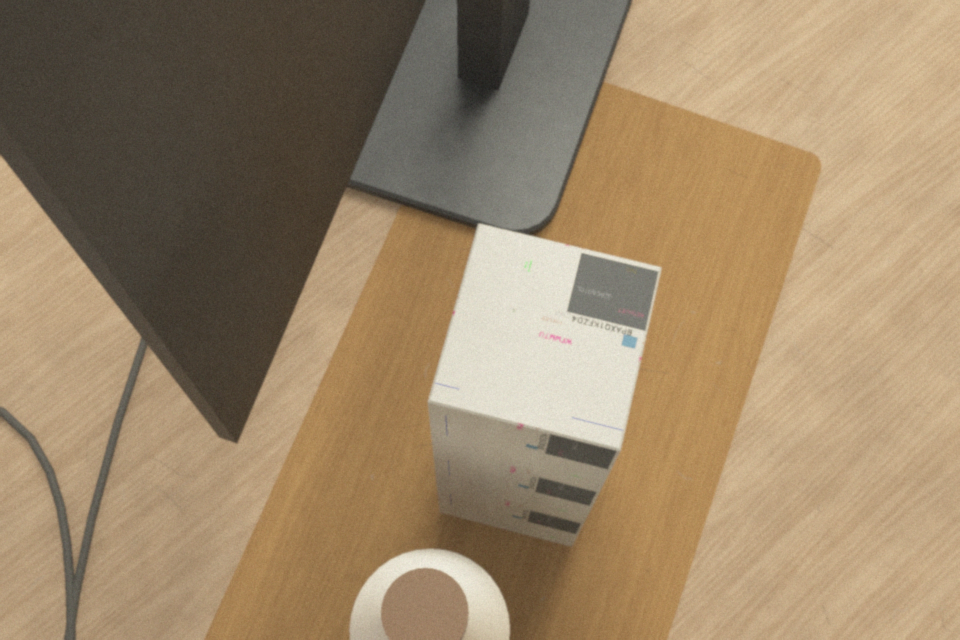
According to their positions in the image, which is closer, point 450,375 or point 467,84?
point 450,375

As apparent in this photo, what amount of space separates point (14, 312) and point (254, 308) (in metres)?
0.26

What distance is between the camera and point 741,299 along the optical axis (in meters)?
0.67

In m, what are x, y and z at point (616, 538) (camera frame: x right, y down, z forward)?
(0.070, 0.112, 0.624)

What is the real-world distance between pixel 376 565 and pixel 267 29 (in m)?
0.32

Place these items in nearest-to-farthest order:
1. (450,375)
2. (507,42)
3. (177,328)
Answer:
(177,328)
(450,375)
(507,42)

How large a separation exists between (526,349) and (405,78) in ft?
1.01

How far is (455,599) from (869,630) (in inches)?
11.33

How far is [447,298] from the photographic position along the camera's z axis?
0.67 m

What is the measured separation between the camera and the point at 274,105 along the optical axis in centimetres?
40.6

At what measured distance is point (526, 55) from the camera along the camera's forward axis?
2.323ft

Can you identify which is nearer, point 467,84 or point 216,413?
point 216,413

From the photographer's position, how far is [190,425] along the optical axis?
644 millimetres

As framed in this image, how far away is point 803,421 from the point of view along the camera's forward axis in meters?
0.65

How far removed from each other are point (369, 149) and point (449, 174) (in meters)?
0.05

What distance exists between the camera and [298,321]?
664 mm

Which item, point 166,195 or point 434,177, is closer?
point 166,195

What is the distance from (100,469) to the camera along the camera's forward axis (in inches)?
24.86

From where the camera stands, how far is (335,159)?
1.654ft

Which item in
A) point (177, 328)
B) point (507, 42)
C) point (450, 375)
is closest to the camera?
point (177, 328)

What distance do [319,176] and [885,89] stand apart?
0.39 meters

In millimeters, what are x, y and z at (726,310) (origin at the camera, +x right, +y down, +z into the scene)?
(135, -5, 667)

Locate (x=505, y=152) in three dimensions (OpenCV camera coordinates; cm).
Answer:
(1.4, -9.4, 68.7)
